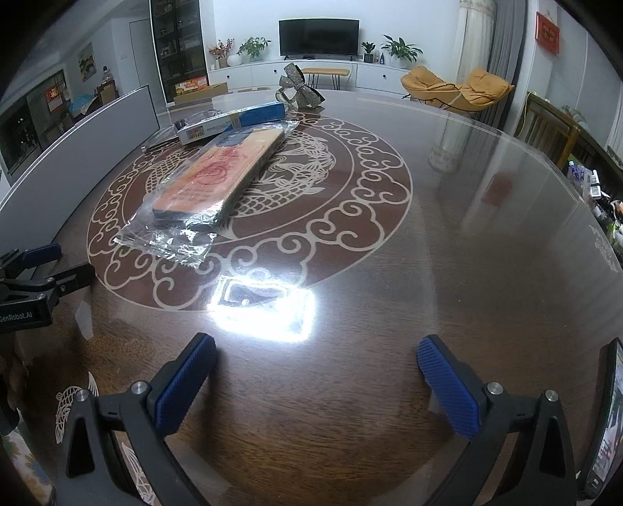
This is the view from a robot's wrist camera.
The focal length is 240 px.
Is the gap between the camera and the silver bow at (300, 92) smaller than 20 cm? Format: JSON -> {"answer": false}
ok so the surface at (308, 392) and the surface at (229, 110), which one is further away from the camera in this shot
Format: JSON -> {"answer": "surface at (229, 110)"}
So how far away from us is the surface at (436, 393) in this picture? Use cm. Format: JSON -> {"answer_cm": 8.3}
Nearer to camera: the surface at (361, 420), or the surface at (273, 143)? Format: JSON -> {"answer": "surface at (361, 420)"}
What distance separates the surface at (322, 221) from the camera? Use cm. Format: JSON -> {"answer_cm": 17.0}
